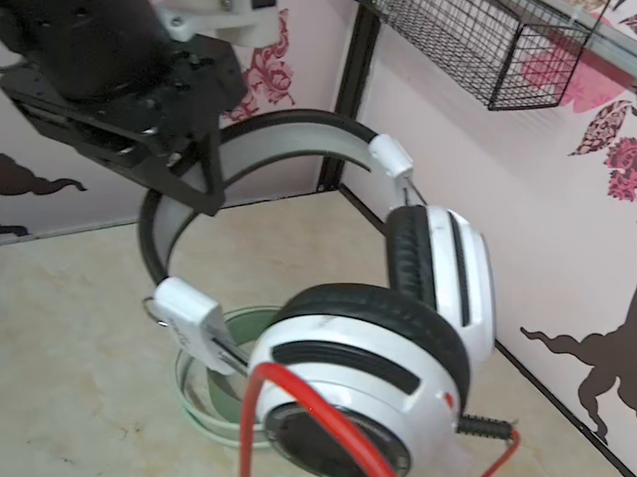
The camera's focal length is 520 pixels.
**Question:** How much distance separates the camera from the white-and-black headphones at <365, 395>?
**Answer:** About 0.198 m

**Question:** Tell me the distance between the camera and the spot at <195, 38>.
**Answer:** About 0.292 m

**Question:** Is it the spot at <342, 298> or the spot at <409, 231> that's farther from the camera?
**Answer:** The spot at <409, 231>

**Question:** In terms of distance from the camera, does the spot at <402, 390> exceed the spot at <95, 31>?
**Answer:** No

